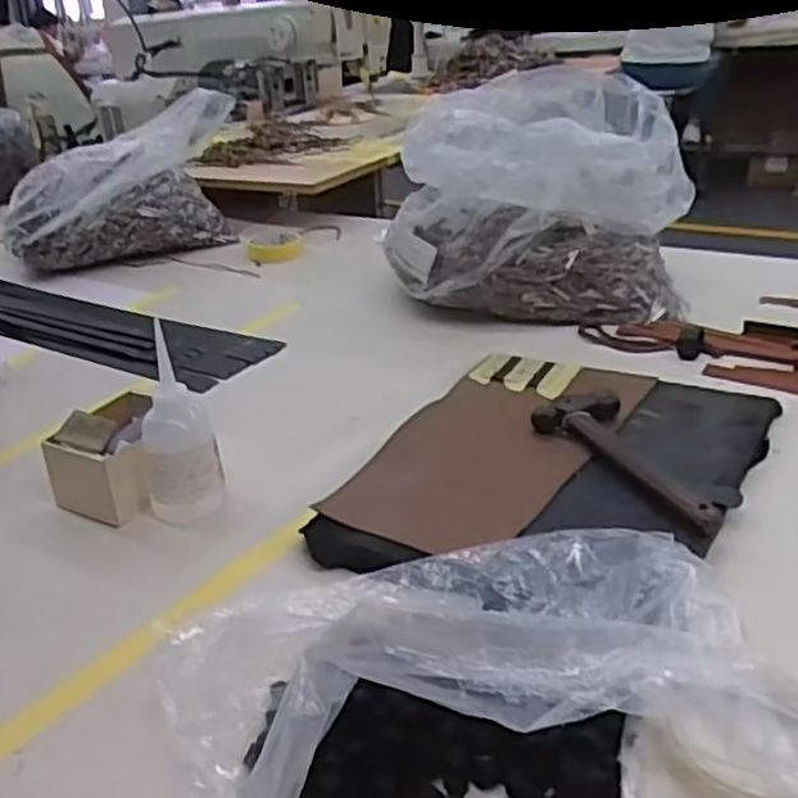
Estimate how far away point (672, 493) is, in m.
0.636
